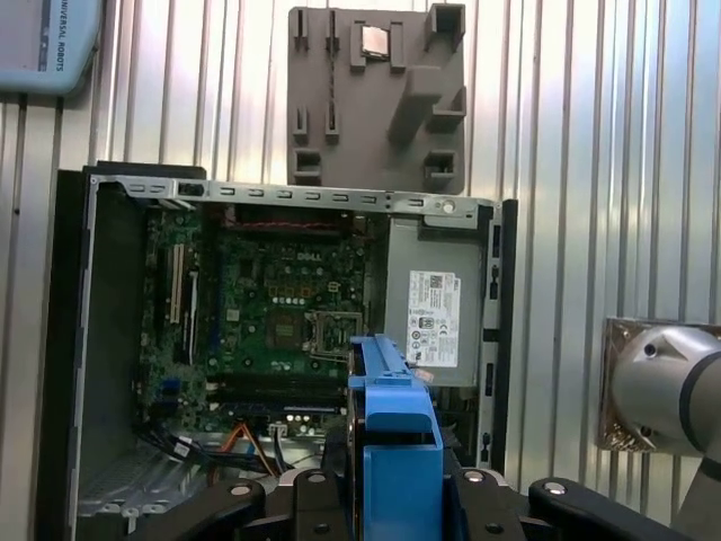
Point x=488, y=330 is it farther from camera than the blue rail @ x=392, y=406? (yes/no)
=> Yes
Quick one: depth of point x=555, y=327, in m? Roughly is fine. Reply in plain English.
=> Looking through the camera, point x=555, y=327 is about 0.54 metres away.
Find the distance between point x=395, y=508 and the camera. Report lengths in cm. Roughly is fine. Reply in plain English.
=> From the lens, point x=395, y=508 is about 11 centimetres away.
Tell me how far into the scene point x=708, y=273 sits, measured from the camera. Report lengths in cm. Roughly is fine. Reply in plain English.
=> Point x=708, y=273 is at a depth of 55 centimetres.
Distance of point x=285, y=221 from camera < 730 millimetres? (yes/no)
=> Yes
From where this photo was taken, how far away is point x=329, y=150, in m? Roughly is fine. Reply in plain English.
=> The camera is separated from point x=329, y=150 by 0.52 metres.
